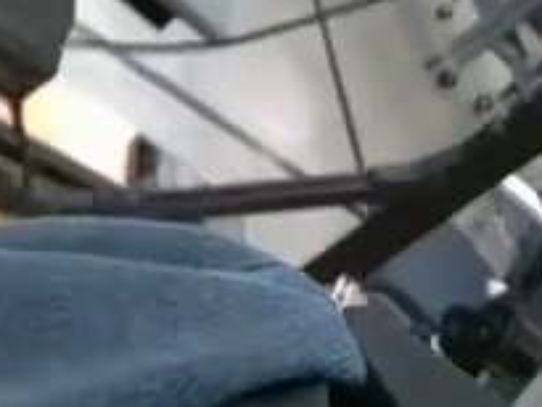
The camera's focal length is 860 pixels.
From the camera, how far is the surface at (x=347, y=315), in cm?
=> ~10 cm
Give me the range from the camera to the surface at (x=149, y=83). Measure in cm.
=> ~266 cm
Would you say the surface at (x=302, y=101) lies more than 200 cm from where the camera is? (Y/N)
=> Y
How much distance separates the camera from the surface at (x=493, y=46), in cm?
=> ~496 cm
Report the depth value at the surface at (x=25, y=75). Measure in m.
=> ~0.56 m
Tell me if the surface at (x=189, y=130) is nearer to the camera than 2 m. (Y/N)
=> N
